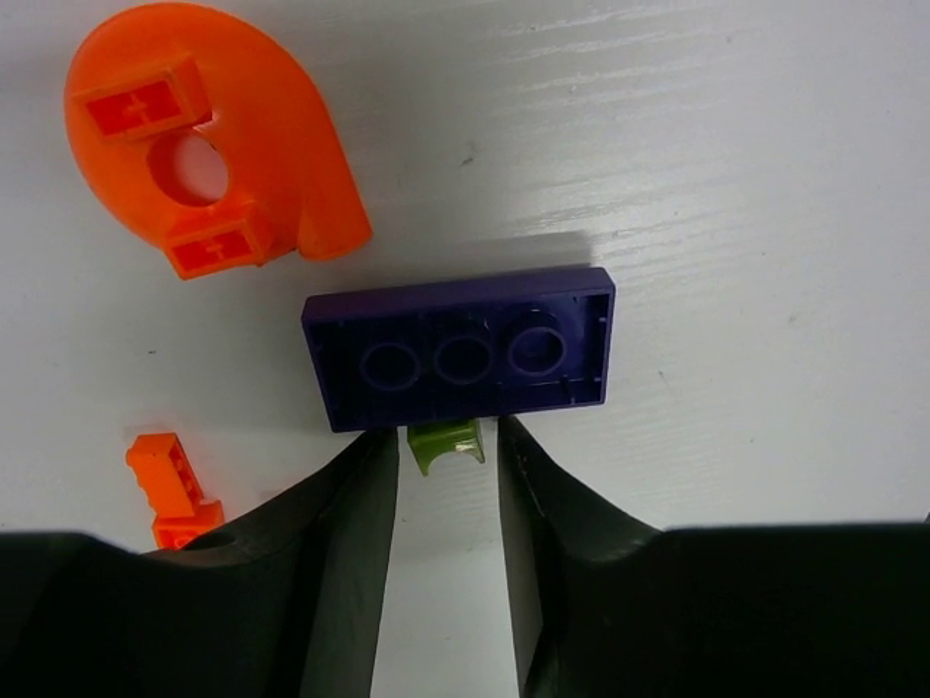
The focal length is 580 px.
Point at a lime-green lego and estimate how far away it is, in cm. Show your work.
Pixel: (451, 436)
Endpoints: (413, 451), (482, 440)
Size in the image = √((482 - 413)² + (451 - 440)²) = 70 px
Physical size ≈ 1.7 cm
Depth = focal length × physical size / size in the image = 580 × 1.7 / 70 = 14.1 cm
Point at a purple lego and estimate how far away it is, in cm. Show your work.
Pixel: (515, 342)
Endpoints: (316, 366), (609, 332)
Size in the image = √((609 - 316)² + (366 - 332)²) = 295 px
Physical size ≈ 6.2 cm
Depth = focal length × physical size / size in the image = 580 × 6.2 / 295 = 12.2 cm
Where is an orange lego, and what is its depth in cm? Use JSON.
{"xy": [172, 80], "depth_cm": 8.4}
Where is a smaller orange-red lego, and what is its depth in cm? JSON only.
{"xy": [185, 516], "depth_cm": 15.3}
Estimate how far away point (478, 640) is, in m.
0.218
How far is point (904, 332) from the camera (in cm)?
14.7
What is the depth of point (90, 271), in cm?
11.6
